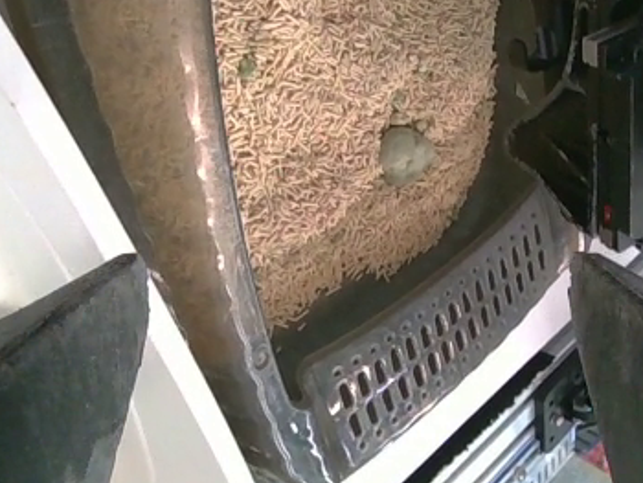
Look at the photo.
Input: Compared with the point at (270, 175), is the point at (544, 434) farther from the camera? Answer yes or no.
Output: Yes.
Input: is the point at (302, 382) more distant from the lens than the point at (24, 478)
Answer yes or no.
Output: Yes.
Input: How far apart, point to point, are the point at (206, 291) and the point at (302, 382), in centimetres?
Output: Roughly 7 cm in a straight line.
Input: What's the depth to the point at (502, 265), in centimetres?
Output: That's 36 cm.
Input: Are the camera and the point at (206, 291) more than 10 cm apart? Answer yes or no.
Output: Yes.
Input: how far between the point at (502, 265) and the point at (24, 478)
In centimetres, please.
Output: My estimate is 29 cm.
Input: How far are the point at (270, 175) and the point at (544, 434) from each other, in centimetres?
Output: About 41 cm apart.
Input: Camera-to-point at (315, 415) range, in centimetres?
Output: About 28 cm.
